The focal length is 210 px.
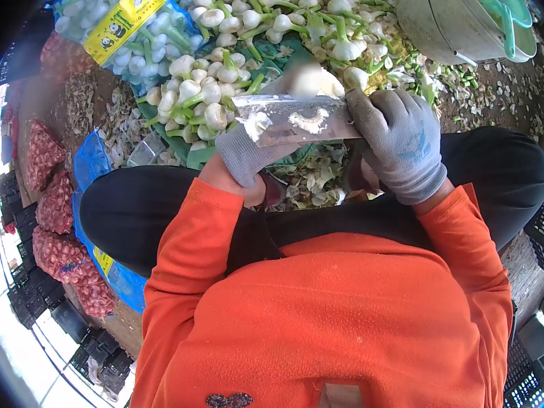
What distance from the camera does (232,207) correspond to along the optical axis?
22.4 cm

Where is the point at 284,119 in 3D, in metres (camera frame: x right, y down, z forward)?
(0.008, -0.060, 0.141)

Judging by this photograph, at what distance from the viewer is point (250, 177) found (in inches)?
7.92

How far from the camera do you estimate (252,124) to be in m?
0.13

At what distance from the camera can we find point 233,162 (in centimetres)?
18.4

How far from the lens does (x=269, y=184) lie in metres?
0.54

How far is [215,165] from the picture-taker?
197 millimetres

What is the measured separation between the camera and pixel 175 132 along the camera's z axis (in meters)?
0.55

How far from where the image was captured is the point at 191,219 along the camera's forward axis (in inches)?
8.00

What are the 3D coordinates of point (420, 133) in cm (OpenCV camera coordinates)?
(12.4, -6.1, 13.8)

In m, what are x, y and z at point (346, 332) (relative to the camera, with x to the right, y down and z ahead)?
(0.048, 0.084, 0.113)

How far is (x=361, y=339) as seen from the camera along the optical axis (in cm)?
10.7

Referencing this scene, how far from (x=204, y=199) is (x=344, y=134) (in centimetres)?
13.9
